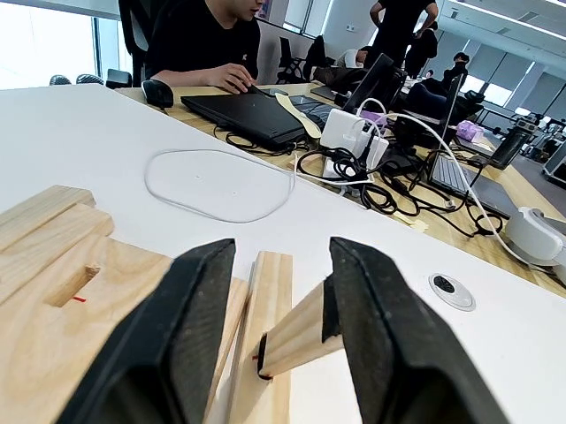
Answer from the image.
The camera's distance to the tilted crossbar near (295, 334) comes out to 0.135 metres.
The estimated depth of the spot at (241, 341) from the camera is 0.189 metres.
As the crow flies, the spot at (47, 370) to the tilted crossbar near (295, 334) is 0.134 metres.
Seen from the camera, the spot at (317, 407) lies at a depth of 0.186 metres.
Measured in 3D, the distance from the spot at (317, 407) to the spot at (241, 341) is 0.069 metres.
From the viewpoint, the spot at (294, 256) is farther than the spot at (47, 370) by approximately 0.163 metres.
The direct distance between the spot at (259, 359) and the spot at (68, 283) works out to 0.140 metres.
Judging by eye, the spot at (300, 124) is 0.692 metres from the camera.
